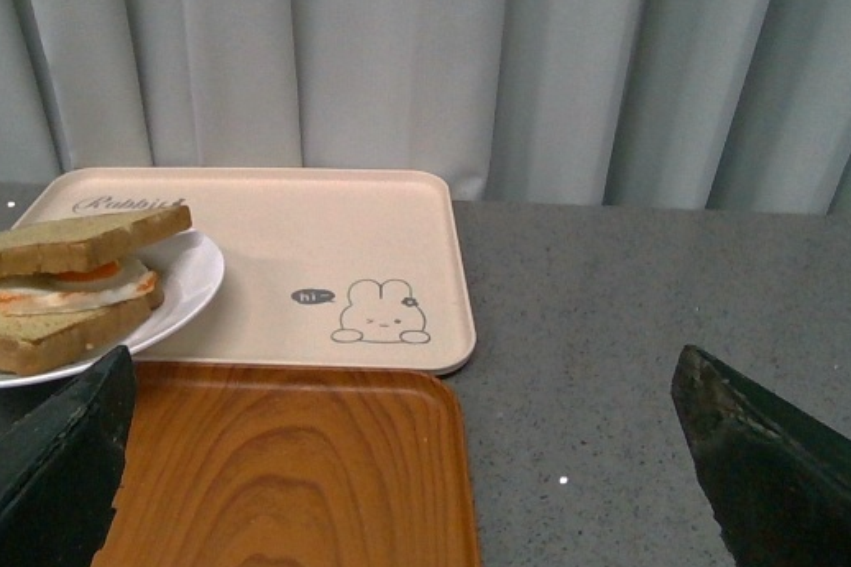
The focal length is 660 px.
Input: Work out how much the end effector should move sideways and vertically to point at the orange tray seen at (286, 487). Answer in cm.
Output: Left by 3.6 centimeters; down by 23.2 centimeters
Input: How much reach is still needed along the approach axis to get level with the orange tray seen at (286, 487)? Answer in cm.
Output: 15.4 centimeters
